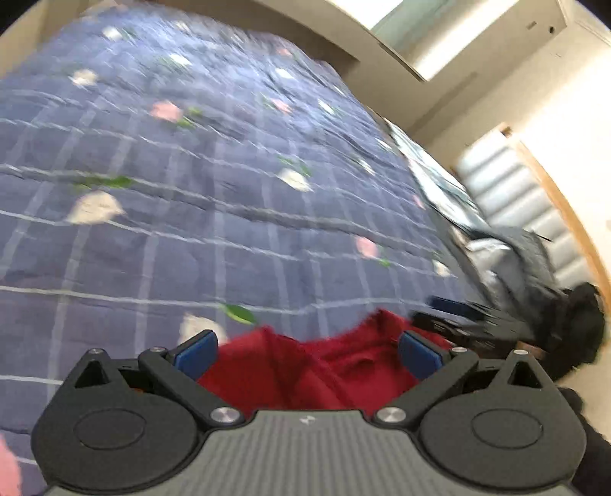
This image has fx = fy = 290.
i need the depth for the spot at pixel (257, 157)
38.4 cm

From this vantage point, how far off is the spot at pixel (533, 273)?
67.5 cm

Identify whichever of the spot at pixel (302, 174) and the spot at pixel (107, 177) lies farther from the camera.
the spot at pixel (302, 174)

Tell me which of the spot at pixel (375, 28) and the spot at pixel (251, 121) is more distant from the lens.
the spot at pixel (375, 28)

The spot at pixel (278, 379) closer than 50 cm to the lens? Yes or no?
yes

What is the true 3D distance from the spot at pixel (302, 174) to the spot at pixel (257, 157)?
7.6 cm

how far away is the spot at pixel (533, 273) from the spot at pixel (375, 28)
191.3 cm

